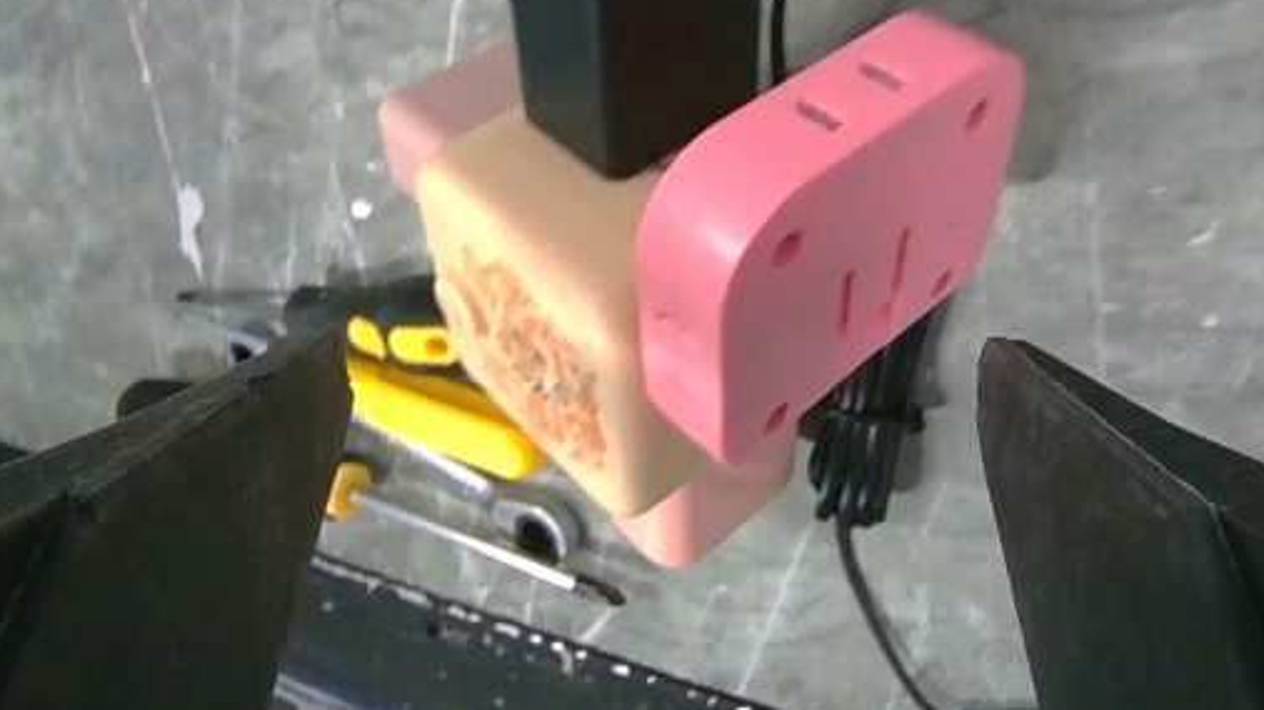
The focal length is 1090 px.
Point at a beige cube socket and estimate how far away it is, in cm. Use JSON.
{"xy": [528, 221], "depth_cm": 16.9}
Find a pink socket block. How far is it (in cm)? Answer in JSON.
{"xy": [823, 208], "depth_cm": 14.0}
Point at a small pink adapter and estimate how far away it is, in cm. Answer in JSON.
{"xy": [463, 96], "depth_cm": 23.1}
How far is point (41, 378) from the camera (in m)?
0.443
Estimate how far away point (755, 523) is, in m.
0.274
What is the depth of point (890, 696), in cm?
27.1
